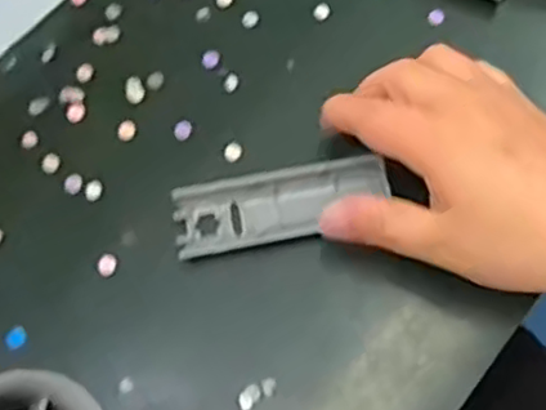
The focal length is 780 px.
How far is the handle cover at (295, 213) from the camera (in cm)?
38.3
